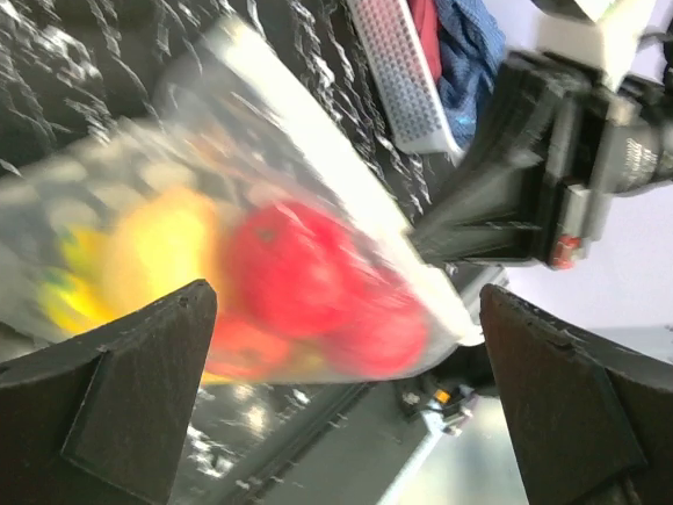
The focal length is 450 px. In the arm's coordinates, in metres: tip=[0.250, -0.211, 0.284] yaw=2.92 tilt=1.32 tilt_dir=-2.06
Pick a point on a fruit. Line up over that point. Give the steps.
Fruit: pixel (292, 266)
Where the gripper would land: (76, 339)
Offset right in the picture ~ 0.038 m
Offset up in the picture ~ 0.029 m
Picture right, in the arm's axes = (cos(yaw), sin(yaw)) = (cos(2.92), sin(2.92)) = (-0.976, 0.220)
Picture up, in the arm's axes = (-sin(yaw), cos(yaw)) = (-0.220, -0.976)
Move = offset right * picture right + offset up * picture up = 0.038 * (-0.976, 0.220) + 0.029 * (-0.220, -0.976) = (-0.043, -0.020) m
Goal = tip + move = (0.250, -0.211) + (-0.043, -0.020) = (0.207, -0.231) m
Distance to move = sqrt((-0.043)**2 + (-0.020)**2) = 0.047 m
Lined up before the move (within 0.02 m)? 0.047 >= 0.02, so no
